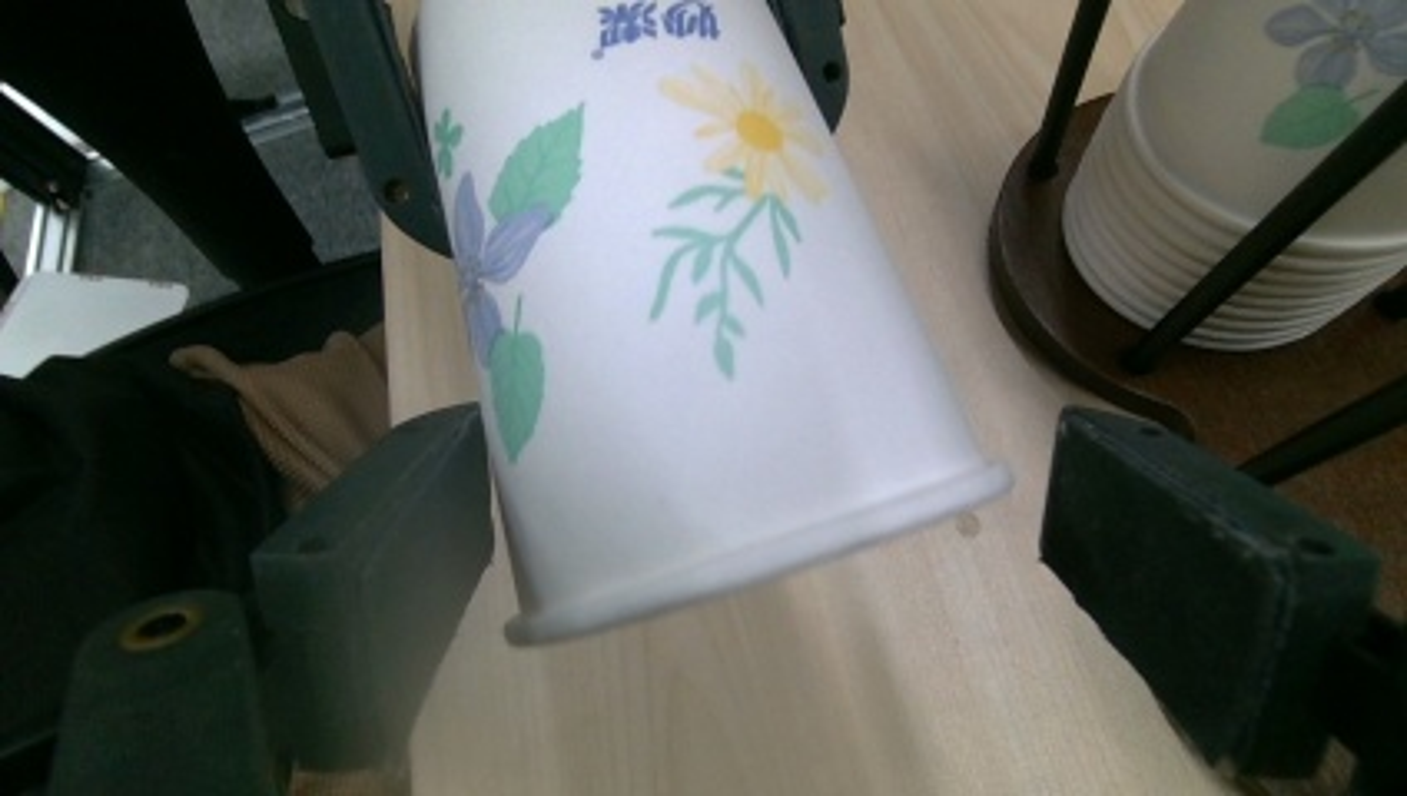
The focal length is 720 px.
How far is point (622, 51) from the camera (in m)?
0.07
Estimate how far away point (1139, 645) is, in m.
0.09
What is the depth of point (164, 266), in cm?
122.3
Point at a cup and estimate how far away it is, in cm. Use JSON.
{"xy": [665, 316], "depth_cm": 6.1}
